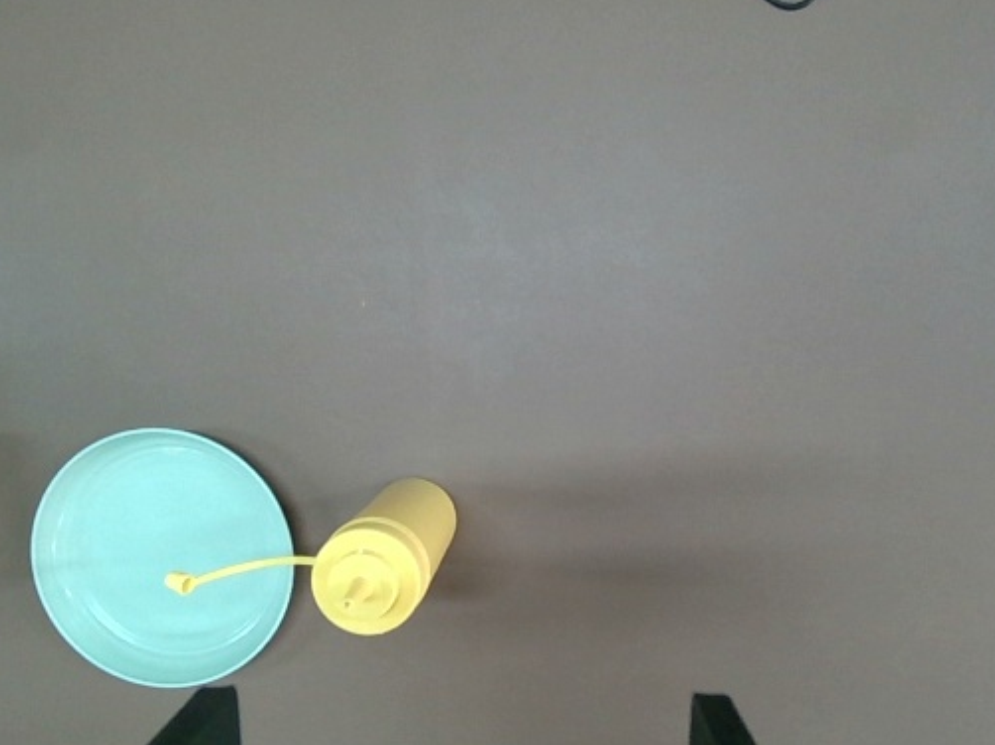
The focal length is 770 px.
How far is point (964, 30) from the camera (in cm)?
53.9
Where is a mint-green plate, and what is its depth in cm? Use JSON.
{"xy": [149, 504], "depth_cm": 58.0}
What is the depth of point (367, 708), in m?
0.601
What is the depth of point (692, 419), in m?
0.570
